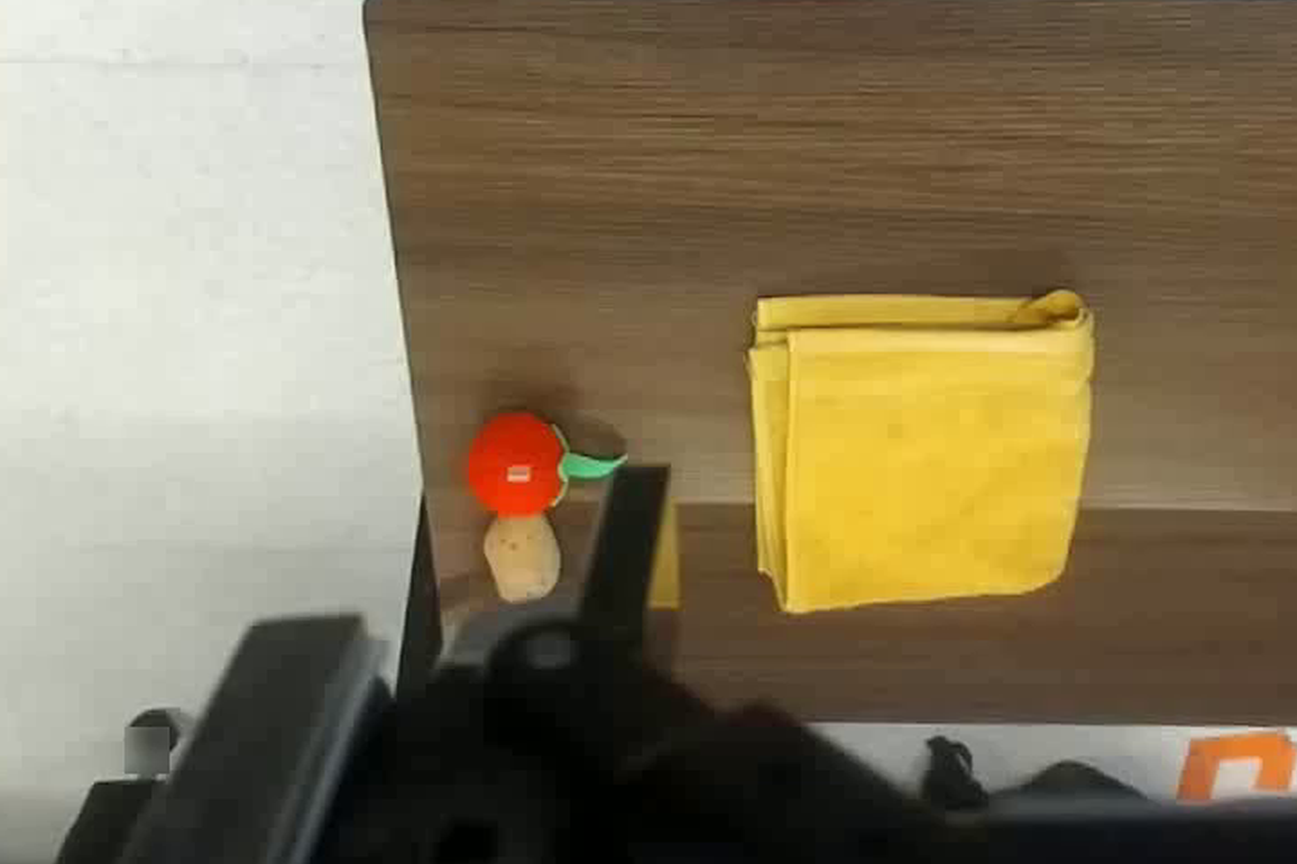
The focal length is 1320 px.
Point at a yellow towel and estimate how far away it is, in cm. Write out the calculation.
Location: (915, 390)
Opposite edges: (755, 456), (1085, 448)
Size in pixels = sqrt((1085 - 755)**2 + (456 - 448)**2) = 330 px
True size ~ 17.6 cm
Depth = focal length * true size / size in pixels = 1320 * 17.6 / 330 = 70.4 cm
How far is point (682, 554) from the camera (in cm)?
74.7
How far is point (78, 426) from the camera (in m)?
1.55
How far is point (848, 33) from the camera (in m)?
0.61
